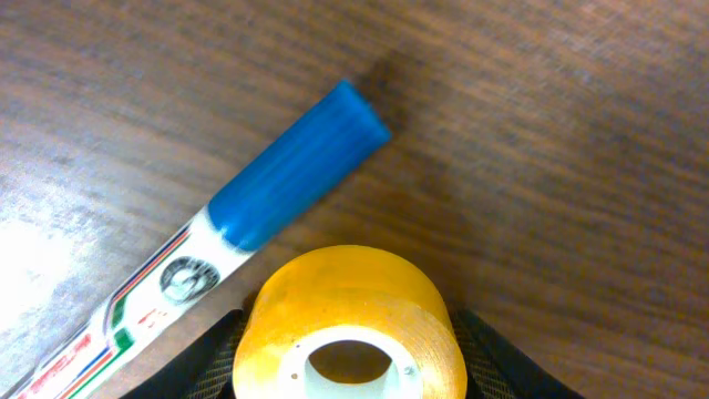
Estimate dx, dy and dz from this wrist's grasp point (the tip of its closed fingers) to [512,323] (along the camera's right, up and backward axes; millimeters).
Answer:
(44, 0, -3)

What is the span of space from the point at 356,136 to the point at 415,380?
0.053m

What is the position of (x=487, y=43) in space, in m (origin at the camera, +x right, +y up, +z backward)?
(0.027, 0.032, -0.073)

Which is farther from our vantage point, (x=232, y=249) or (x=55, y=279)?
(x=55, y=279)

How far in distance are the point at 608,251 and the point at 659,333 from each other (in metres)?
0.033

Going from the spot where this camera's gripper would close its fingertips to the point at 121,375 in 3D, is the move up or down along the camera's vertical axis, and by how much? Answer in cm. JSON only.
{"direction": "down", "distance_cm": 1.9}

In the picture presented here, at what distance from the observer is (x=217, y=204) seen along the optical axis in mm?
73

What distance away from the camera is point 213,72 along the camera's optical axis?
0.246ft

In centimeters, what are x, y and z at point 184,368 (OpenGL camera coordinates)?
(-3.1, -3.0, -6.4)

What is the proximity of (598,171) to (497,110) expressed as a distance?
0.029 m

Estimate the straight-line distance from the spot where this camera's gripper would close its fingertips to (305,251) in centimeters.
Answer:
2.5

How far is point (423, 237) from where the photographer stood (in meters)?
0.088

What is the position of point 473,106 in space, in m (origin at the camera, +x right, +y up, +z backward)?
(0.025, 0.020, -0.077)

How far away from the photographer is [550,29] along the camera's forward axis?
2.82 inches

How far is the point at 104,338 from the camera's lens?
81 mm

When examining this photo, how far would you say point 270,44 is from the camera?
7.3cm

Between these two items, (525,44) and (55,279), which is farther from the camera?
(55,279)

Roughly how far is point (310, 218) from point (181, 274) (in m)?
0.031

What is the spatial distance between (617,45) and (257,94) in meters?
0.075

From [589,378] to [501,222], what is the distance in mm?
61

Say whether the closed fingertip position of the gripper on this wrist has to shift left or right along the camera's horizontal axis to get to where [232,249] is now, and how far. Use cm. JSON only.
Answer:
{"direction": "left", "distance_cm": 2.4}

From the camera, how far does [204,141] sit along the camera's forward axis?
0.080 meters

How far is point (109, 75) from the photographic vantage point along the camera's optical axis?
75 mm

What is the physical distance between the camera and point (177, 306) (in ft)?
0.257
